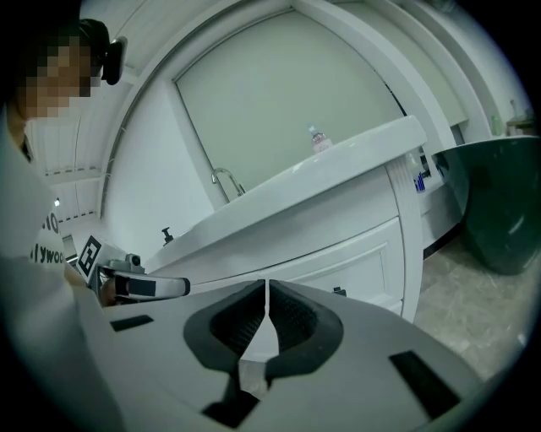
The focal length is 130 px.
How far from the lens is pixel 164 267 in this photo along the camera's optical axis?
327 mm

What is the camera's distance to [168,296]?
11.9 cm

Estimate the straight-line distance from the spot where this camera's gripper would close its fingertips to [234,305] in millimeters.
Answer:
37

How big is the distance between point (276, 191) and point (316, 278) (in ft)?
0.604

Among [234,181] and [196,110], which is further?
[196,110]

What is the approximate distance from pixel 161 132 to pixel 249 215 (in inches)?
51.70

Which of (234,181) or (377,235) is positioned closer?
(377,235)

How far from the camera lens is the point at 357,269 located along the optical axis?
203 millimetres

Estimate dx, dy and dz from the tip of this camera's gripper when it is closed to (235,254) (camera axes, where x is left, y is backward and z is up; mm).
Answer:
(64, -153, -26)

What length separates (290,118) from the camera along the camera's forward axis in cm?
72.9

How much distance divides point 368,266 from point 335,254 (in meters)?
0.076

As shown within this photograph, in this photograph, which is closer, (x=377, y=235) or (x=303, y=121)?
(x=377, y=235)

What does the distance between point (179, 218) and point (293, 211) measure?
3.402ft

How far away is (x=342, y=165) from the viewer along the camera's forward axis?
5.58 inches

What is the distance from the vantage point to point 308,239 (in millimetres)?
214

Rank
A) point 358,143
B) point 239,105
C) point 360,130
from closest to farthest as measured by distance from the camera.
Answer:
point 358,143, point 360,130, point 239,105

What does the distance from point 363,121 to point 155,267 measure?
1319 millimetres

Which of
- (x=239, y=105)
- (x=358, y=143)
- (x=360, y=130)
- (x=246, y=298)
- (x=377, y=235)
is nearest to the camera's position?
(x=246, y=298)

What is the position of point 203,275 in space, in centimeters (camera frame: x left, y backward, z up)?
(17.9, -30.8, -15.9)

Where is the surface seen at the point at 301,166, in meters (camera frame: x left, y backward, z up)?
(-0.042, -0.156, 0.065)

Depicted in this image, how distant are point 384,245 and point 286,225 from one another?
0.182 metres

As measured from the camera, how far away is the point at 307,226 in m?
0.209

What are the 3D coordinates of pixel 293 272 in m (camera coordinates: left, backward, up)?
(-0.047, -0.233, -0.106)

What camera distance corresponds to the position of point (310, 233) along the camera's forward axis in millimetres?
210

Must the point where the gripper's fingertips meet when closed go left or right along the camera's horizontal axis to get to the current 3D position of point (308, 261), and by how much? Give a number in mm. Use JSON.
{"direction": "right", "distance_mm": 79}

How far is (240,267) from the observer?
26.5 cm

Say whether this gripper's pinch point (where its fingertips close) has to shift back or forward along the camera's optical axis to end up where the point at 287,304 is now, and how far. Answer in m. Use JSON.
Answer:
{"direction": "back", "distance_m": 0.025}
